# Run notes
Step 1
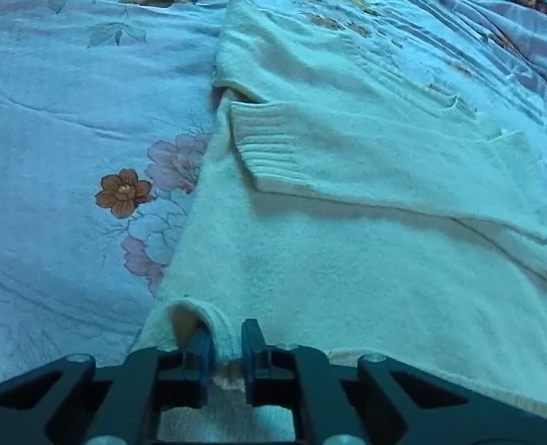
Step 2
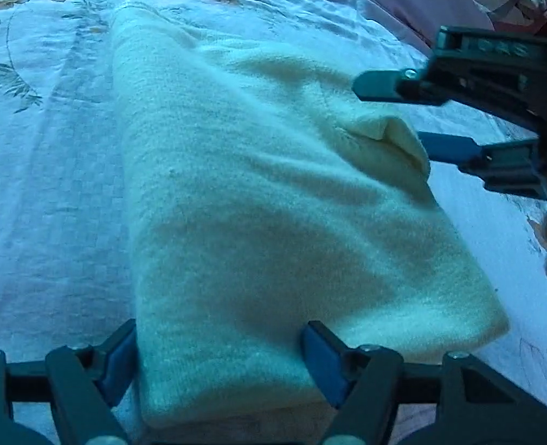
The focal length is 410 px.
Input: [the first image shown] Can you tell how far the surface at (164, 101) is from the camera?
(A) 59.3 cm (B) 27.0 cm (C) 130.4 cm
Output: B
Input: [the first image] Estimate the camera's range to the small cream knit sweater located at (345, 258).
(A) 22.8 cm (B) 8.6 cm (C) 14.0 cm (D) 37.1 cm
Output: A
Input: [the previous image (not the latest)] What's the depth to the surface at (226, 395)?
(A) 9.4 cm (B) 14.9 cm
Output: B
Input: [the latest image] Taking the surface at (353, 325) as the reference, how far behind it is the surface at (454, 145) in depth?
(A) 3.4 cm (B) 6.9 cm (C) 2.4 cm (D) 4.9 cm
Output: B
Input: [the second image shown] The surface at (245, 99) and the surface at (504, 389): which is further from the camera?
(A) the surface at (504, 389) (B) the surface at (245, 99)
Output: B
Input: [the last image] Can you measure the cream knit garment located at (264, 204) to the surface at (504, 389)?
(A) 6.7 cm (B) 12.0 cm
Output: B
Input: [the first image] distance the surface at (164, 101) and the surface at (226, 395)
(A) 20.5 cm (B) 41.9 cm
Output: A
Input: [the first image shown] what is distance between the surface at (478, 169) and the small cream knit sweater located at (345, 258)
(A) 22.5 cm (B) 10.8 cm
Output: A
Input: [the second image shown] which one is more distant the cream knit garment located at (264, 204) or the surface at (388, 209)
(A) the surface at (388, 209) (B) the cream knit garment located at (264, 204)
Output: A
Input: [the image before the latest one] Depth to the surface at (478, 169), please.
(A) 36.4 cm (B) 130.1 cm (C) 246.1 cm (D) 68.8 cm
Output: A
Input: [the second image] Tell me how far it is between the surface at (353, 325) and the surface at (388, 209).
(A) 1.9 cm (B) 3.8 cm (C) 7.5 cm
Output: C
